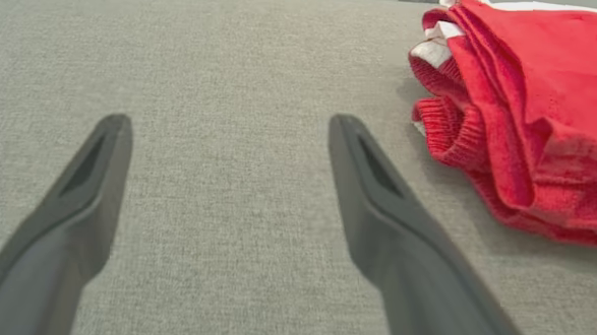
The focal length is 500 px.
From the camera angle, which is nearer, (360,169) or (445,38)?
(360,169)

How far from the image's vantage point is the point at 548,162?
23.4 cm

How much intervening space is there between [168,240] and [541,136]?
173 millimetres

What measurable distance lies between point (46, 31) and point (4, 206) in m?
0.18

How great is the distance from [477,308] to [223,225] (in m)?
0.17

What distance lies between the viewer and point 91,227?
7.9 centimetres

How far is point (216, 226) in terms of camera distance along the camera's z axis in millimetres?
235

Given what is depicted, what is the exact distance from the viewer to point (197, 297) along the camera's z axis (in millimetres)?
211

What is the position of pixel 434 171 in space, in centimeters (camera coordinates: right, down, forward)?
(7.1, 0.1, 28.6)

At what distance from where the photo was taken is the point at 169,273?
0.22 m

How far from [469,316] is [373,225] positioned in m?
0.02

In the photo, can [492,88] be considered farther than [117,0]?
No

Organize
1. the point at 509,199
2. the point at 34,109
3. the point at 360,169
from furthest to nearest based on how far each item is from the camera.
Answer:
the point at 34,109
the point at 509,199
the point at 360,169

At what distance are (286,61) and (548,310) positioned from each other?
20.7cm

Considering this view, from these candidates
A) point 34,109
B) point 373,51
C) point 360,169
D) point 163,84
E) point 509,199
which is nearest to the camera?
point 360,169

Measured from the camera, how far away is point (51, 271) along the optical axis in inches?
2.70

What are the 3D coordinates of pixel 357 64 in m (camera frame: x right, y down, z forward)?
(0.041, -0.074, 0.359)

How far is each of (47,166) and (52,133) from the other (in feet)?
0.09

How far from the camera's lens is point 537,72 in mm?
260

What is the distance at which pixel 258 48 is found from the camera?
358 mm

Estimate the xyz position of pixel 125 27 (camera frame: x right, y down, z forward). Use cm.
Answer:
(-13.3, -10.8, 36.1)

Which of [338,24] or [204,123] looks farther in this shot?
[338,24]

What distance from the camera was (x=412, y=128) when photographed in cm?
31.2
